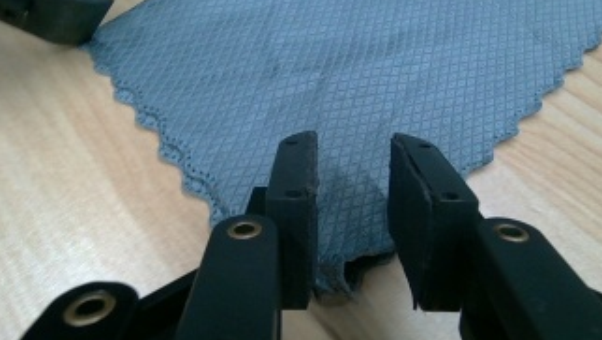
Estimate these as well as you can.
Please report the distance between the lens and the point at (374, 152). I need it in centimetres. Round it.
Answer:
Looks like 11 cm.
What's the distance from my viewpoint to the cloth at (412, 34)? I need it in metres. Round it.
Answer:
I'd say 0.14 m.
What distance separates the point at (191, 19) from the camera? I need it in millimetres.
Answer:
Close to 140 mm.
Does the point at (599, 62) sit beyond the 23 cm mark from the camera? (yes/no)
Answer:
No.
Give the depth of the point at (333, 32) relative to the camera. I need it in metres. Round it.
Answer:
That's 0.14 m.
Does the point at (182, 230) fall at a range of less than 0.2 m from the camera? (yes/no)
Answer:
Yes.
